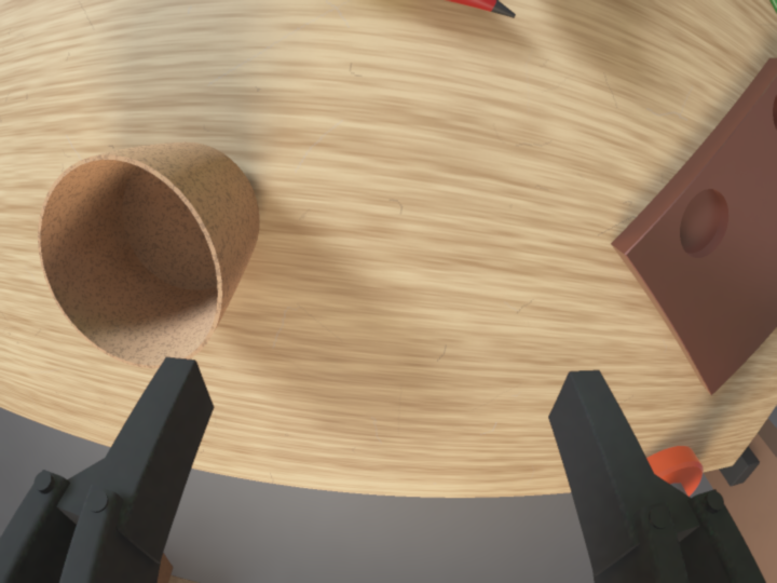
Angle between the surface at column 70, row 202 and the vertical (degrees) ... 3
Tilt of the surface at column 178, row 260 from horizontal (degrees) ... 0
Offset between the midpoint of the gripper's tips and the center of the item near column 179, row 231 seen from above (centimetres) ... 8.3
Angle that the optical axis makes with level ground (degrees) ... 63
